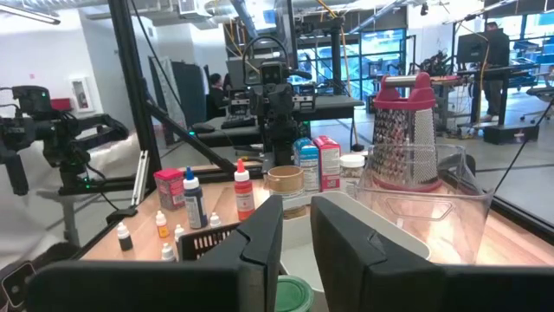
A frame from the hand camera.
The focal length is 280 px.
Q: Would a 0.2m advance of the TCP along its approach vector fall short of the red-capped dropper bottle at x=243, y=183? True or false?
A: True.
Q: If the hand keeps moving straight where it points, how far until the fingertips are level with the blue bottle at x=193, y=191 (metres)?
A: 0.361m.
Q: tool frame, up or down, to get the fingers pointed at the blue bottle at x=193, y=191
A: Down.
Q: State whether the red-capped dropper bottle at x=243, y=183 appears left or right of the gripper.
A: Left.
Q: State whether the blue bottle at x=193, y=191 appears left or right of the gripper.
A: Left.
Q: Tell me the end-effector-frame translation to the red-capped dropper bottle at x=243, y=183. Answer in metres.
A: 0.070m left / 0.171m down / 0.377m forward.
